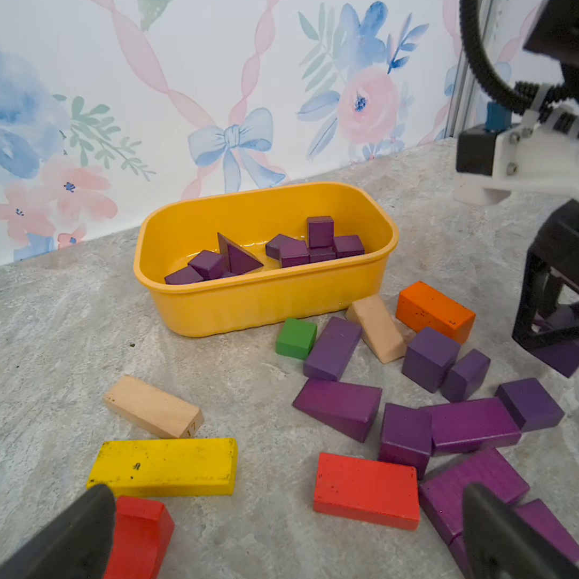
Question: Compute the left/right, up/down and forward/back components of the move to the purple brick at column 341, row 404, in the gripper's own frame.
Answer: Right 3.7 centimetres / down 9.5 centimetres / forward 13.3 centimetres

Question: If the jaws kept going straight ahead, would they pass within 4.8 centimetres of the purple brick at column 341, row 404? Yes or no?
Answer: No

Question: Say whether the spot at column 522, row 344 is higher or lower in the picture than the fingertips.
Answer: Higher

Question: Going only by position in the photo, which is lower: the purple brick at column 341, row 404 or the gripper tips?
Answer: The gripper tips

